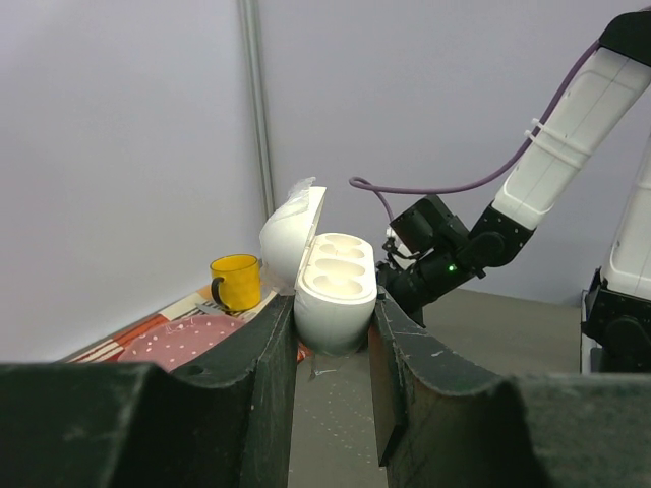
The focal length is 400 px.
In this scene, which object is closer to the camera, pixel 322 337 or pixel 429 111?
pixel 322 337

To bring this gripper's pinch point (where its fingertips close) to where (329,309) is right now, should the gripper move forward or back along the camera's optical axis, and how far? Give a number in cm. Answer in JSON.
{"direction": "back", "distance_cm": 4.1}

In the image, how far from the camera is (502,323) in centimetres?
65.4

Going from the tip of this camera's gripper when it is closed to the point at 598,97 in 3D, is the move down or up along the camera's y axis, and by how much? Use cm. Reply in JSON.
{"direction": "up", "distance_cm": 15.6}

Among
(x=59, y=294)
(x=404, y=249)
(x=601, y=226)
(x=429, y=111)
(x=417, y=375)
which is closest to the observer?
(x=417, y=375)

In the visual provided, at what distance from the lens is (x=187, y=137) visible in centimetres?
82.9

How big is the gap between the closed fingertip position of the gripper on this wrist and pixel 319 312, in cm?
4.0

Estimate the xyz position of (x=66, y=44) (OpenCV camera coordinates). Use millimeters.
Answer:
(-414, -314, 615)

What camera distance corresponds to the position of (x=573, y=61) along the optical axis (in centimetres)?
63.4

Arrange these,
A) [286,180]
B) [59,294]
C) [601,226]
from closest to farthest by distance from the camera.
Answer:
[59,294], [601,226], [286,180]

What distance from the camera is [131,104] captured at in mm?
716

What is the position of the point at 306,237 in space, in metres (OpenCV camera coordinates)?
(-0.007, -0.002, 0.120)

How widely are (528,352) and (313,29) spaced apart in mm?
757

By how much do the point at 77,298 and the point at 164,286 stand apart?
171 mm

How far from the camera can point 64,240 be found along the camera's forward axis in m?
0.644

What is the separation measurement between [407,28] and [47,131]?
2.122 ft

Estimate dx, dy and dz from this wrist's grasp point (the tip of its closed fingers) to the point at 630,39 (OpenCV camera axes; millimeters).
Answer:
(255, -195, 187)

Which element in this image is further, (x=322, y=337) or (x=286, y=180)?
(x=286, y=180)

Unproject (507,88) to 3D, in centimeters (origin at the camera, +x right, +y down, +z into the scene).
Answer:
(31.1, -27.4, 69.4)

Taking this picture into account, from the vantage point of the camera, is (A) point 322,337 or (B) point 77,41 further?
(B) point 77,41

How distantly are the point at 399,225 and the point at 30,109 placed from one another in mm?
568

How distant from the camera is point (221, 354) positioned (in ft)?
0.277

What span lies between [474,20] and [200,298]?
0.722 metres

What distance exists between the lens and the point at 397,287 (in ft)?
1.774

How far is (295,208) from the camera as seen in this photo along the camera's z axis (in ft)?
0.426

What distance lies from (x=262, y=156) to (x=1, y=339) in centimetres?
64.6

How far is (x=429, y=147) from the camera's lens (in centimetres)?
79.5
